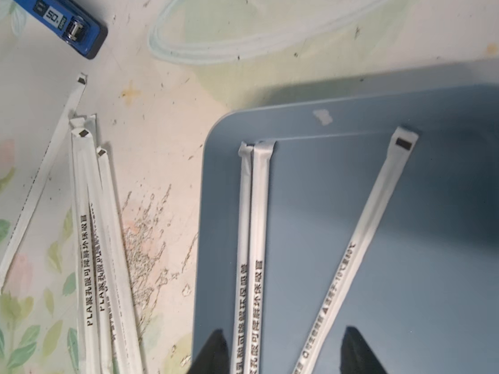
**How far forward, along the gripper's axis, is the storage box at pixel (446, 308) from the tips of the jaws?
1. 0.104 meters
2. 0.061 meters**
2.

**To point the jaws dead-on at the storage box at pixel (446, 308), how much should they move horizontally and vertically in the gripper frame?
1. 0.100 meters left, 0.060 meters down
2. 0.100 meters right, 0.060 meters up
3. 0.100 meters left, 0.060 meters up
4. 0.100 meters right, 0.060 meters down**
4.

